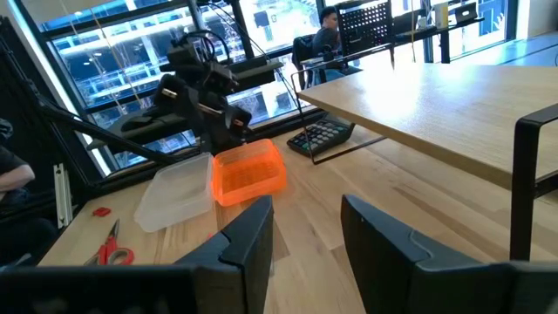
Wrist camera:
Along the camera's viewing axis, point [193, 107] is 21.1 inches out.
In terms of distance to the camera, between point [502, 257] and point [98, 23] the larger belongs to point [98, 23].
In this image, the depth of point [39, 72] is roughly 110.5 inches.
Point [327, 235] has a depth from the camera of 14.4 inches.
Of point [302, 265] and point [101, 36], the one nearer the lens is point [302, 265].
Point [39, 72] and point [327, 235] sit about 142.9 inches from each other.
